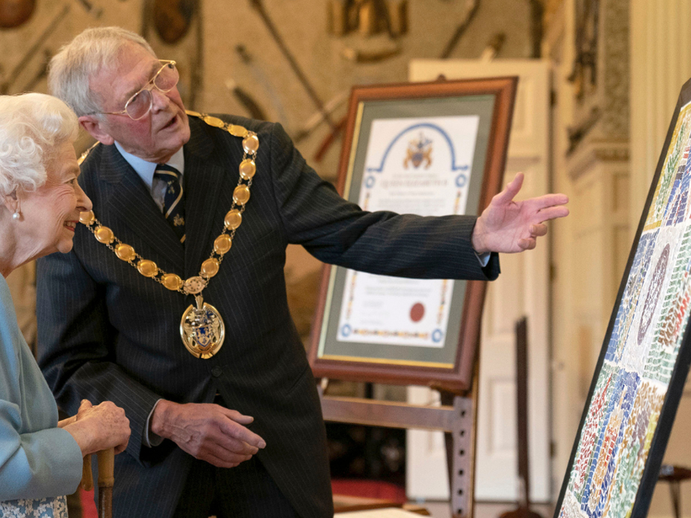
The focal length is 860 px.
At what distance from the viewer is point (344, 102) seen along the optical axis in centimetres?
640

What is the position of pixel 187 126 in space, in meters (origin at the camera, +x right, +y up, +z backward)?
(-0.31, 0.26, -1.70)

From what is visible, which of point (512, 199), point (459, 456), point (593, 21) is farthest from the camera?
point (593, 21)

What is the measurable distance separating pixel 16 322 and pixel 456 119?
74.5 inches

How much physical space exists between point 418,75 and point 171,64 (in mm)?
3708

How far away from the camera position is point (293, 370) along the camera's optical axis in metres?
1.73

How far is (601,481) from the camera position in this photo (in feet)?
3.65

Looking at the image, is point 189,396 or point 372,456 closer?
point 189,396

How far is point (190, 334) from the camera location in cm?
164

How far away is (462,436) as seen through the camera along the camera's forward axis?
2.55 meters

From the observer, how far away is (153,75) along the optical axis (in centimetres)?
168

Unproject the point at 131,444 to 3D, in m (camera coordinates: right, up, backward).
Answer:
(-0.40, -0.35, -1.59)

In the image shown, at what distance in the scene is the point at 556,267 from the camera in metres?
5.52

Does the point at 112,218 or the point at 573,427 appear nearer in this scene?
the point at 112,218

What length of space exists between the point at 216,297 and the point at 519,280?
3.96 metres

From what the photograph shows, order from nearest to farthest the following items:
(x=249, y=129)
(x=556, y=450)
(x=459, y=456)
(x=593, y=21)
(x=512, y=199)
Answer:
(x=512, y=199)
(x=249, y=129)
(x=459, y=456)
(x=593, y=21)
(x=556, y=450)

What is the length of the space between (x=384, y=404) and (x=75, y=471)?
1.51 metres

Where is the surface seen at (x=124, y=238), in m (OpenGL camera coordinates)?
(-0.44, 0.04, -1.68)

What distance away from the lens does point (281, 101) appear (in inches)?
253

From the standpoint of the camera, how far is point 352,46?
6446 mm

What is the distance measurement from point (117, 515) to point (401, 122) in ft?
5.72

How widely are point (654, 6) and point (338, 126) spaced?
301cm

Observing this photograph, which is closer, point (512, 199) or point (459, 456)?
point (512, 199)
